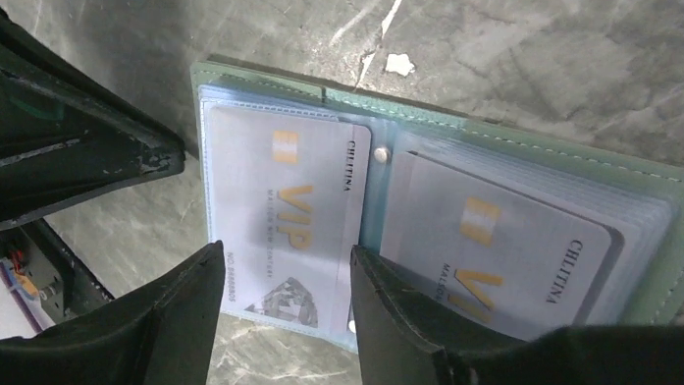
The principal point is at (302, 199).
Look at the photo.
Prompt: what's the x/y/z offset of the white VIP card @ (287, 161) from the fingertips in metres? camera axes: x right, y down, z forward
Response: (0.001, -0.031, -0.009)

